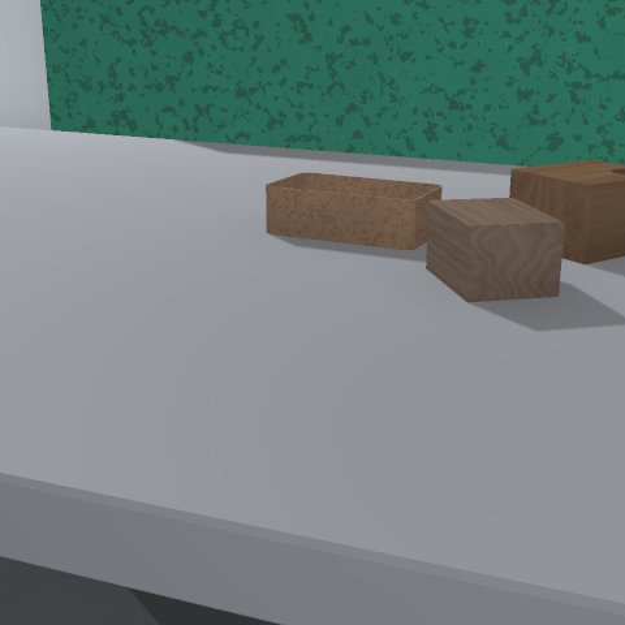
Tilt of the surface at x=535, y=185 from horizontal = 90°
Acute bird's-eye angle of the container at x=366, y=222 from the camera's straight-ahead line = 65°
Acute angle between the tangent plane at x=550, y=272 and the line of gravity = 0°
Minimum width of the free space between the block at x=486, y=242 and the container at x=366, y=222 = 4 cm
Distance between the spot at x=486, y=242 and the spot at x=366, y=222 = 12 cm
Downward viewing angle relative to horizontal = 18°
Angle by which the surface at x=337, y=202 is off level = 90°
